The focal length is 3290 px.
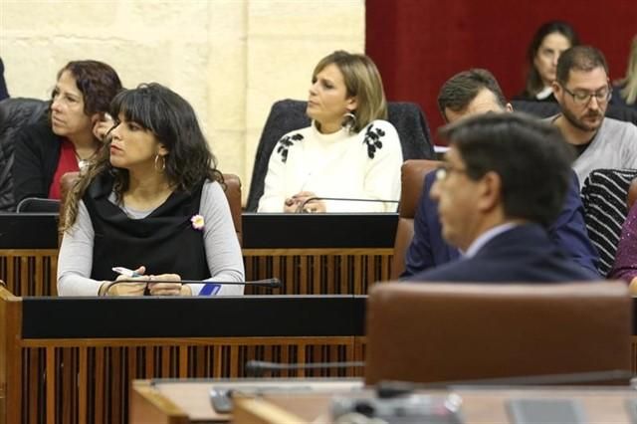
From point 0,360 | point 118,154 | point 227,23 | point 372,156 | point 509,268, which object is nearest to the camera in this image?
point 509,268

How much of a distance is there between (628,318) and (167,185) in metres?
3.90

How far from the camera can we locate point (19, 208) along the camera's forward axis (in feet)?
36.0

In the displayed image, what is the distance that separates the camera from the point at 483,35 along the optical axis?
659 inches

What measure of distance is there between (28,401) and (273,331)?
59 centimetres

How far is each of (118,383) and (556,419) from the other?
2.86 metres

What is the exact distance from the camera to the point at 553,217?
5.53 metres

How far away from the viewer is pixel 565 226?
843 centimetres

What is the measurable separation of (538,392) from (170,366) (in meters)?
2.69

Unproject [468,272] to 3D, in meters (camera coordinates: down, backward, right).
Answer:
(0.10, -5.36, 0.24)

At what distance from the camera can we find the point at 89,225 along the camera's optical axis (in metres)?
9.00

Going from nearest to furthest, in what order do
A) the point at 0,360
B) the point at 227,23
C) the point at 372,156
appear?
the point at 0,360, the point at 372,156, the point at 227,23

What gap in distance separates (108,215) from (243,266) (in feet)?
1.76

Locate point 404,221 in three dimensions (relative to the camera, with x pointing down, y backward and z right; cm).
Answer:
(3, -939, 25)

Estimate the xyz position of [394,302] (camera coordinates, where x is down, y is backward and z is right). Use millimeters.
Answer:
(140, -5102, 118)

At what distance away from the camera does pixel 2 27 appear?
571 inches

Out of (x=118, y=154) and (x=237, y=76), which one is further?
(x=237, y=76)

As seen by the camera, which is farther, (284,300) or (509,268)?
(284,300)

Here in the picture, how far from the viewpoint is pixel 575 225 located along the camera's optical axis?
27.7 feet

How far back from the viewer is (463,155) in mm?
5449

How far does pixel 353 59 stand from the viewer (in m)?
12.3

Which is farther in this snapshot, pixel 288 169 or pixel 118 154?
pixel 288 169

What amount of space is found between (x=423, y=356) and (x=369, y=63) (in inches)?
284
